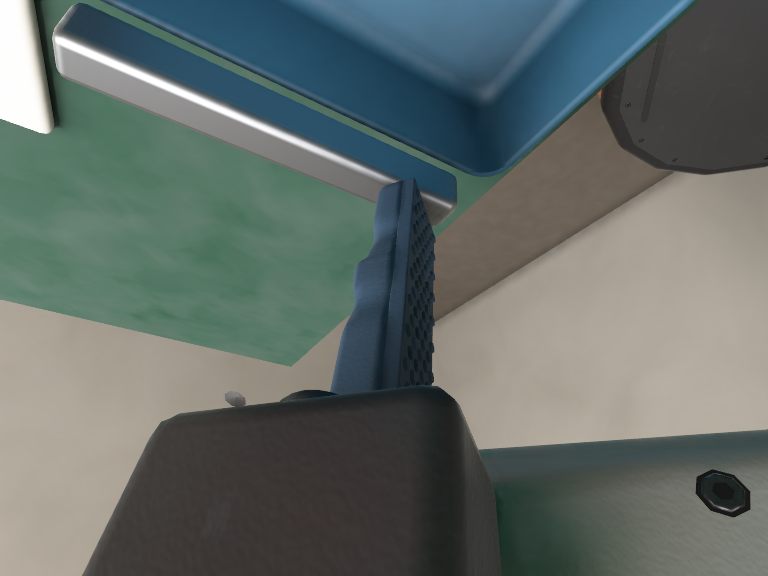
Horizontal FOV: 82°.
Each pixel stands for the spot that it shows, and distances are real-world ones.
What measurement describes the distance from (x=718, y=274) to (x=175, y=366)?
1.617 meters

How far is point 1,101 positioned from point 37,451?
152.0cm

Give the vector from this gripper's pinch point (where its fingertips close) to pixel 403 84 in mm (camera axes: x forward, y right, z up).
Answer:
(16, -7, 44)

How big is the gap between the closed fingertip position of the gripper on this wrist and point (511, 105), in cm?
5.2

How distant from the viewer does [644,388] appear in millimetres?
1059

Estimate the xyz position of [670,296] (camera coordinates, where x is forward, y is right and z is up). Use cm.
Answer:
(106.9, 68.8, -2.0)

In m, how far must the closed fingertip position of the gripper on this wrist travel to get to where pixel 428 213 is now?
0.006

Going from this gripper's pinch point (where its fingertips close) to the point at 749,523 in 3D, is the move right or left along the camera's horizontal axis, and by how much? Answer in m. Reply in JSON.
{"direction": "right", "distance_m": 0.020}

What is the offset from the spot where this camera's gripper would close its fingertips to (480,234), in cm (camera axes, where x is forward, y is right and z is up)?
(131.4, 30.1, 15.0)

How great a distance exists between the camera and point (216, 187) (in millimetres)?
226

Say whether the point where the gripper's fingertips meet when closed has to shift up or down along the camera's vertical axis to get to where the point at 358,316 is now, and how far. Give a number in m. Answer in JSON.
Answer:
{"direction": "down", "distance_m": 0.030}

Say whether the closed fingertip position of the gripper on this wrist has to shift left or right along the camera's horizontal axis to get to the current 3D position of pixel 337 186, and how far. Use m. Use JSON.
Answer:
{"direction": "left", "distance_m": 0.027}

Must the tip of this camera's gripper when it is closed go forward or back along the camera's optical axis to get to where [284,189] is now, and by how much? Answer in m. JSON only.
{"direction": "forward", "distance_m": 0.090}

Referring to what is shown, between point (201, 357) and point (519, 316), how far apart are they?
114.7 centimetres

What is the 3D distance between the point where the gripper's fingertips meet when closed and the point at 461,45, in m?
0.061

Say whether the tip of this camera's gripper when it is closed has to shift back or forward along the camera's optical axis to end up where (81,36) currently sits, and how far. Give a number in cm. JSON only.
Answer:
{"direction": "back", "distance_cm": 3.4}

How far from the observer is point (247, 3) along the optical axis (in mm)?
130

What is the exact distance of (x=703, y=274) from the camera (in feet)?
3.326

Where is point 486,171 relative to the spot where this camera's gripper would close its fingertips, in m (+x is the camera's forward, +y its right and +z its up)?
(0.015, 0.021, 0.015)

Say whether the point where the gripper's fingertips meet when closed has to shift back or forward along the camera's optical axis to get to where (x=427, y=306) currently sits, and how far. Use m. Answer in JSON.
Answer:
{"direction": "back", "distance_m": 0.025}
